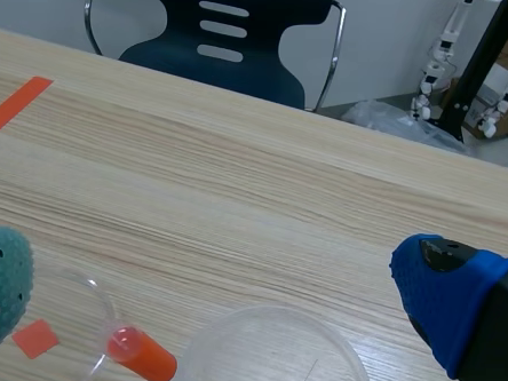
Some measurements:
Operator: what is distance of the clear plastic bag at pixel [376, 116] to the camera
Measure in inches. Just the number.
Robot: 60.6
